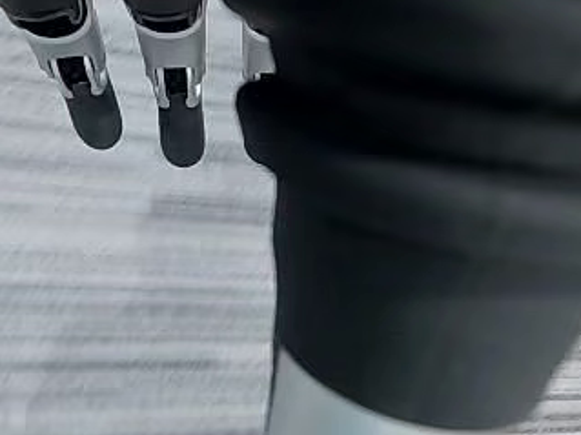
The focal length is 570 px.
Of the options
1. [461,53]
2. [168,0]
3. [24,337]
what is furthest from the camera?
[24,337]

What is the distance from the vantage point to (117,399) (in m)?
0.535

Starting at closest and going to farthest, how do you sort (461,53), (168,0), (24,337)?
(461,53)
(168,0)
(24,337)

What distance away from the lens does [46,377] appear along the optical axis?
0.521m

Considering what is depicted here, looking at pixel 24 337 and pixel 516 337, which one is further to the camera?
pixel 24 337

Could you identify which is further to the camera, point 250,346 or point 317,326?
point 250,346

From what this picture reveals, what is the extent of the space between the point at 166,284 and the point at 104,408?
14.0 cm

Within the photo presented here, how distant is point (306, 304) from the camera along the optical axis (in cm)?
6.7

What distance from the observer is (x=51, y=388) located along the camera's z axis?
1.706 feet

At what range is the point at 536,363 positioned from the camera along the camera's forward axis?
0.066m

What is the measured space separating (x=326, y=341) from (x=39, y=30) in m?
0.117

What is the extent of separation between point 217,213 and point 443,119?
1.892 ft

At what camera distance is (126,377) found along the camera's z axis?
543 millimetres

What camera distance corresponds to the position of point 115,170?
598 mm

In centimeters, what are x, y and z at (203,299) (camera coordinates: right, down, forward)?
(-9.3, 8.7, 59.2)

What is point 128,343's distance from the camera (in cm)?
55.3

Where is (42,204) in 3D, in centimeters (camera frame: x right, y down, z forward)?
(-25.6, -1.4, 56.6)

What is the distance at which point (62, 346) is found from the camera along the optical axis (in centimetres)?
53.4

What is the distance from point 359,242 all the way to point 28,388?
0.547 m

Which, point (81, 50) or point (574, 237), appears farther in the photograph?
point (81, 50)

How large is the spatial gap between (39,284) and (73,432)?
0.151 metres

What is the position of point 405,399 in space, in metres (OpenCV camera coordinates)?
(0.013, 0.021, 0.065)

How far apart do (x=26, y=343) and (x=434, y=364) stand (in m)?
0.548
